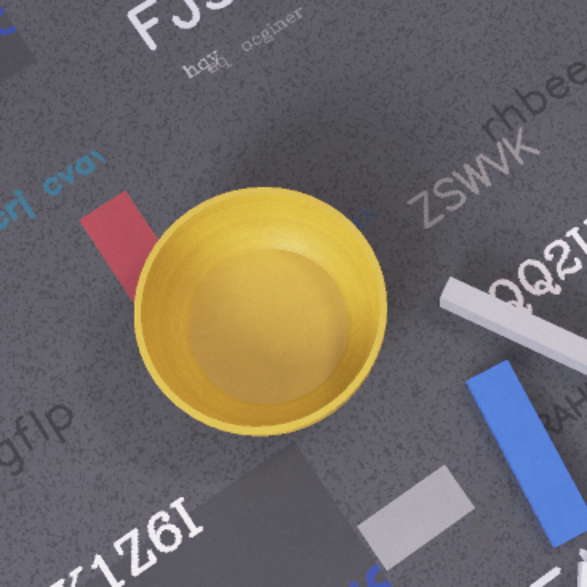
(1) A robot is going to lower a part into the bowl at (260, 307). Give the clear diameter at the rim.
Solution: ~10.0 cm.
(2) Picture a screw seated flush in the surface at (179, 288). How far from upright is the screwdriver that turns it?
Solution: ~52°.
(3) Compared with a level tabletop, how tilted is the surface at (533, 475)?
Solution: ~0°.
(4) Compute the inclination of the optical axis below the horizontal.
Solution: ~76°.
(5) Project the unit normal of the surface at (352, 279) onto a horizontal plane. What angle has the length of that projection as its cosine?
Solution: ~38°.
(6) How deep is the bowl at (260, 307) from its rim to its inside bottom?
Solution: ~3.5 cm.
